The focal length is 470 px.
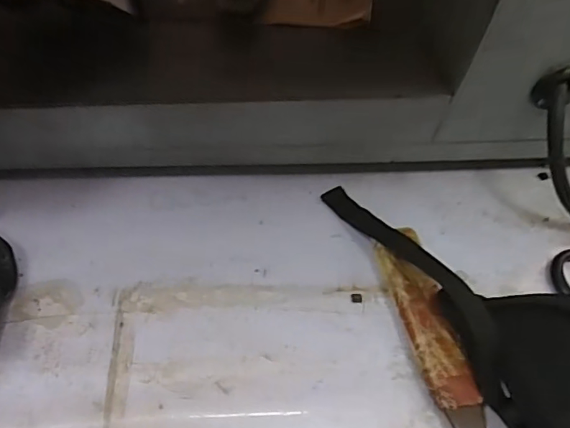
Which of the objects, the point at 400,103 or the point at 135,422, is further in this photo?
the point at 400,103

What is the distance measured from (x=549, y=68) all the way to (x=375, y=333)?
0.793 feet

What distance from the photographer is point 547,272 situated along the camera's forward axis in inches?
16.63

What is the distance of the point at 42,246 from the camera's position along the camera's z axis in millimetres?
395

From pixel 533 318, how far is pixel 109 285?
0.322 m

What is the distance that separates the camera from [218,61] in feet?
1.470

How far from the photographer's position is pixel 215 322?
369mm

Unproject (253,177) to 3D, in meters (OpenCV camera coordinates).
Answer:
(-0.034, -0.033, 0.474)

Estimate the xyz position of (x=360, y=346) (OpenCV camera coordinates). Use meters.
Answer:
(0.058, 0.106, 0.368)

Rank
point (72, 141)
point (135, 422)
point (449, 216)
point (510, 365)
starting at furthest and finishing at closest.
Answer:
point (449, 216) → point (72, 141) → point (510, 365) → point (135, 422)

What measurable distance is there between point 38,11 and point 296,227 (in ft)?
1.033

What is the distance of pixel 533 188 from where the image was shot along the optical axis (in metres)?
0.491

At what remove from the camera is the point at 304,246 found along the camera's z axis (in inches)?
16.77

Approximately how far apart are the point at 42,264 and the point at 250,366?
0.206 m

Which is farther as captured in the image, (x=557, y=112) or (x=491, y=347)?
(x=557, y=112)

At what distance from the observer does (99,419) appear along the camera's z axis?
0.309 metres

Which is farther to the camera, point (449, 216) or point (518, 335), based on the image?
point (449, 216)

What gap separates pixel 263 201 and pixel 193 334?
15.0cm

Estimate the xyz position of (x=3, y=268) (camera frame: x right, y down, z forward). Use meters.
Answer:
(-0.235, 0.045, 0.359)

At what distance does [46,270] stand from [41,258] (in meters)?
0.014

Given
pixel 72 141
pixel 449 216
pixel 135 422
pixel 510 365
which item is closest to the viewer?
pixel 135 422

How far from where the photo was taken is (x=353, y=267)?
0.413 m

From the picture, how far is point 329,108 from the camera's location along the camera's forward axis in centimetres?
44.0
